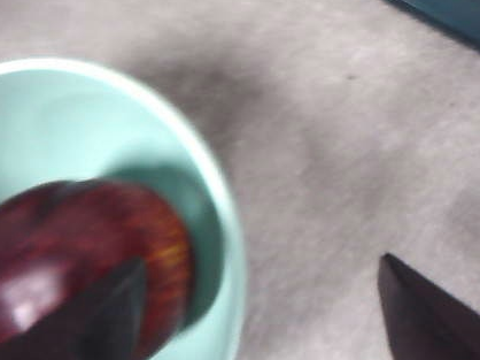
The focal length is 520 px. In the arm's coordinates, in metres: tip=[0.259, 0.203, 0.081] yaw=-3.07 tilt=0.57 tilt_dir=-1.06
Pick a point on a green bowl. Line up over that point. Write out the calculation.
Green bowl: pixel (12, 127)
Going straight down, the gripper lands at: (302, 257)
Error right in the picture ≈ -0.088 m
Error up in the picture ≈ 0.040 m
Picture right, in the arm's axes = (cos(yaw), sin(yaw)) = (cos(-3.07), sin(-3.07)) = (-0.997, -0.072)
Picture up, in the arm's axes = (-sin(yaw), cos(yaw)) = (0.072, -0.997)
Move = error right × picture right + error up × picture up = -0.088 × (-0.997, -0.072) + 0.040 × (0.072, -0.997) = (0.091, -0.034) m
Target = tip + move = (0.259, 0.203) + (0.091, -0.034) = (0.350, 0.169) m
Distance to move = √(0.091² + (-0.034)²) = 0.097 m
Lined up already (within 0.02 m)? 0.097 ≥ 0.02, so no
